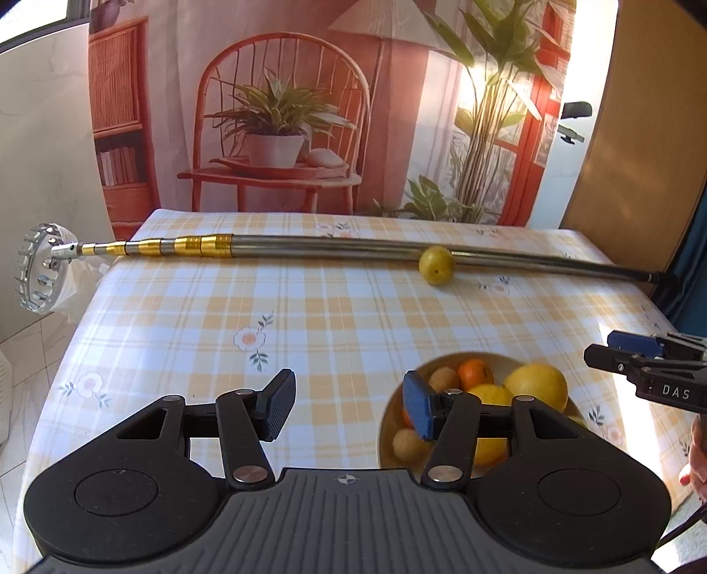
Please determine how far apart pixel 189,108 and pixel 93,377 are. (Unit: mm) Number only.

664

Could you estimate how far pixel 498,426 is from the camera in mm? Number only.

90

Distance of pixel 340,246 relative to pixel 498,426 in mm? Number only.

340

